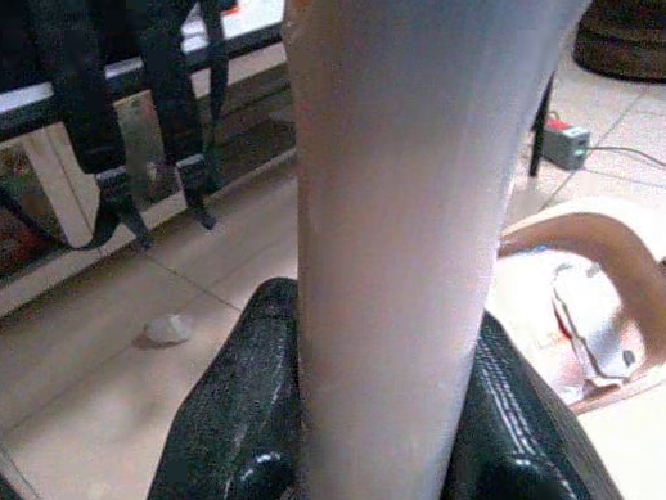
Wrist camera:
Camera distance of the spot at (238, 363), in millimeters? 65 millimeters.
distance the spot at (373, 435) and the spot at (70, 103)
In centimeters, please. 42.5 centimeters.
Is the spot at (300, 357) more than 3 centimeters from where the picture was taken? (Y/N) Y.
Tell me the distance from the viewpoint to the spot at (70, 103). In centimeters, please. 40.5 centimeters.
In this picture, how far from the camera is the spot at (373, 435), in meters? 0.062 meters.
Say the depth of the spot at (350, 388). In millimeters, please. 60 millimeters.
